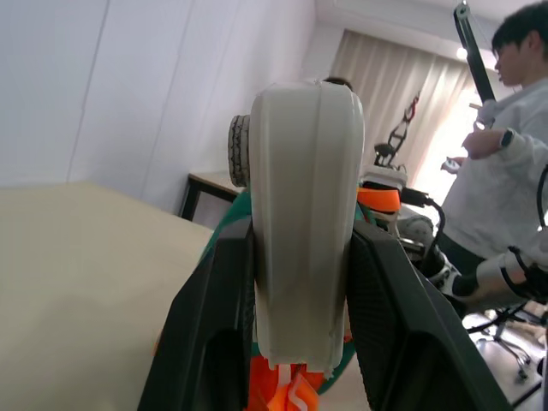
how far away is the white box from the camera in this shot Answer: 8.1 cm
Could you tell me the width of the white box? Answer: 2.4 cm
